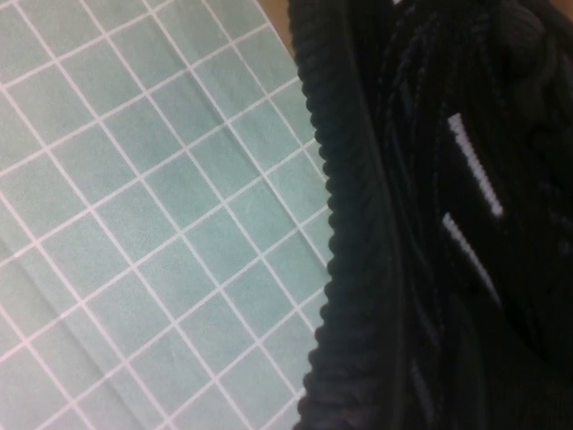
the surface at (x=219, y=178) to the surface at (x=232, y=284) dist:
0.080 m
the surface at (x=48, y=419) depth (from camera):
0.364 m
the surface at (x=70, y=280) z-depth:
0.381 m
direct distance the surface at (x=48, y=419)–the surface at (x=150, y=241):
0.130 m
Euclidean the surface at (x=49, y=243)–the surface at (x=70, y=280):
0.028 m
the surface at (x=219, y=178) camera depth:
0.430 m
